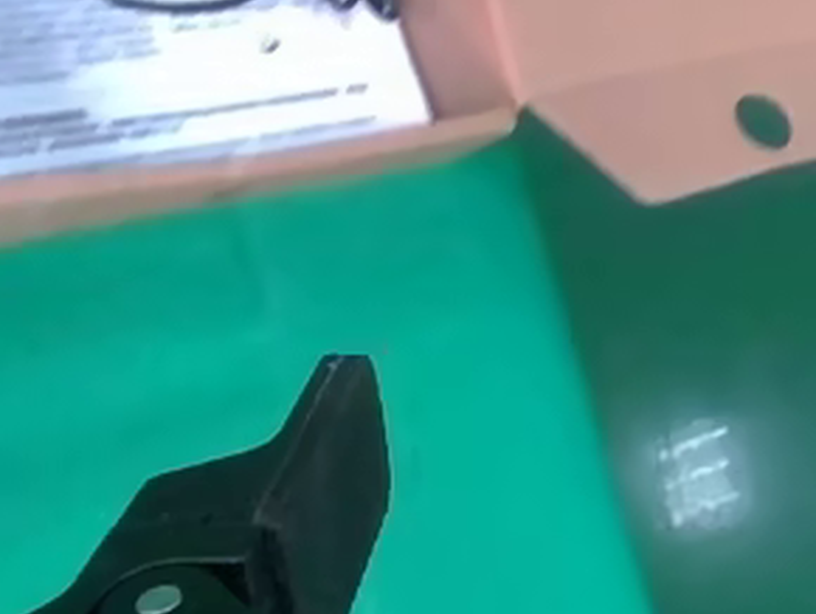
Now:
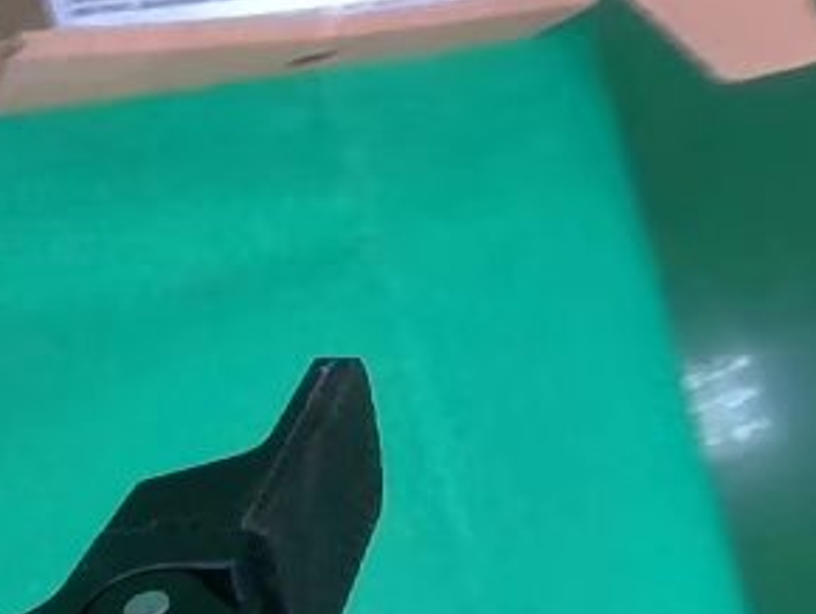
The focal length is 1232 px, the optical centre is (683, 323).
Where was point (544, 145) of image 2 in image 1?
[473, 258]
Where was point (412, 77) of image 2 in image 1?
[334, 198]
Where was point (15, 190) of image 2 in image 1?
out of view
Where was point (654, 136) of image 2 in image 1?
[588, 242]
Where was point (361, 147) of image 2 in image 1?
[283, 273]
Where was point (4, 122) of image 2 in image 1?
out of view
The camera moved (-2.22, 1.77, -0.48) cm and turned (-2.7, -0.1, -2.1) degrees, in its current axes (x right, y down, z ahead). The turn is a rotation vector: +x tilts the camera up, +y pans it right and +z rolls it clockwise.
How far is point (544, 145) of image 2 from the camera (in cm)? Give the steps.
Match in image 1: (473, 258)
Lens distortion: small
With the camera's turn undone = (473, 258) rotated by (2.7, 0.1, 2.1) degrees = (478, 192)
Shift in x = 478 - 544 = -66 px
Pixels from centre = 478 - 683 = -205 px
Depth = (focal length * move right - pixels from centre * move ahead) / shift = (1232 * (-2.22) - (-205) * (-0.48)) / (-66) = (-2735.04 - 98.4) / (-66) = -2833.44 / (-66) = 42.9 cm
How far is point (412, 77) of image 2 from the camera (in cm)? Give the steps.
Match in image 1: (334, 198)
Lens distortion: small
With the camera's turn undone = (334, 198) rotated by (2.7, 0.1, 2.1) degrees = (340, 126)
Shift in x = 340 - 412 = -72 px
Pixels from centre = 340 - 683 = -343 px
Depth = (focal length * move right - pixels from centre * move ahead) / shift = (1232 * (-2.22) - (-343) * (-0.48)) / (-72) = (-2735.04 - 164.64) / (-72) = -2899.68 / (-72) = 40.3 cm
